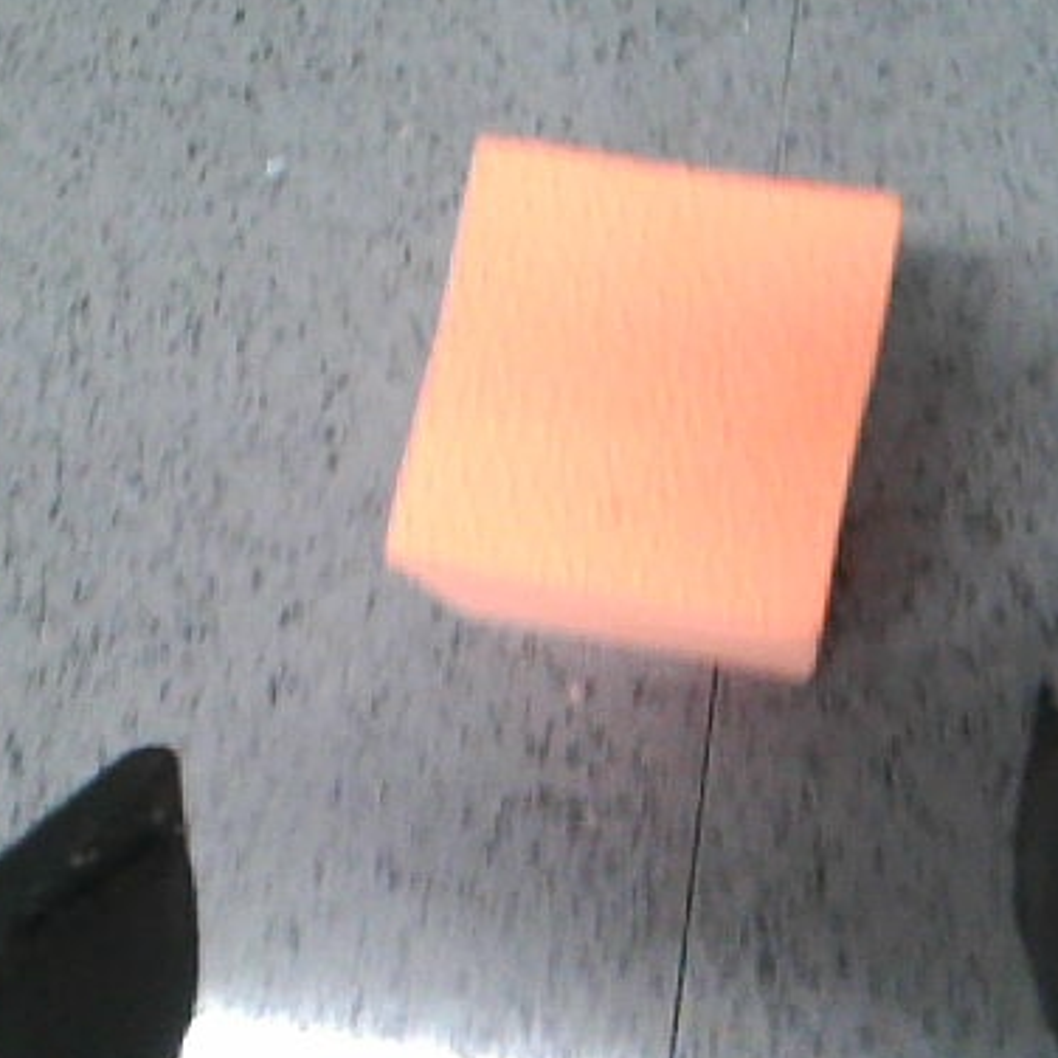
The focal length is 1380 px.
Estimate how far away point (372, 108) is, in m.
0.268
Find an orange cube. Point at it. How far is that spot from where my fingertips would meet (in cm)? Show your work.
Where the fingertips would meet: at (614, 834), depth ~ 11.7 cm
Orange cube: at (648, 389), depth ~ 18.6 cm
Ahead = object depth - fingertip depth = 18.6 - 11.7 = 6.9 cm
Right of the fingertips ~ 0.6 cm
Down from the fingertips ~ -4.1 cm
Distance = sqrt(ahead**2 + right**2 + down**2) = sqrt(6.9**2 + 0.6**2 + (-4.1)**2) = 8.0 cm
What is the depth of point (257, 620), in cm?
24.5
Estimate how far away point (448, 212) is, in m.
0.261
